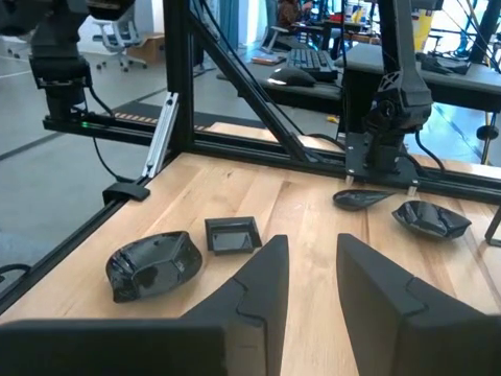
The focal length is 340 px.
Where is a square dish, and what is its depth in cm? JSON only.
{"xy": [231, 234], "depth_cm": 40.9}
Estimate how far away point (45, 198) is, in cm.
185.3
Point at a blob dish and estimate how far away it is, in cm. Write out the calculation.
Pixel: (156, 260)
Opposite edges: (109, 280), (199, 250)
Apparent span = sqrt((199 - 109)^2 + (280 - 250)^2) = 95 px
True span ≈ 8.8 cm
Depth = focal length * true span / apparent span = 340 * 8.8 / 95 = 31.5 cm
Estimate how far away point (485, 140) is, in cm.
105.2
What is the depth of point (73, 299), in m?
0.32
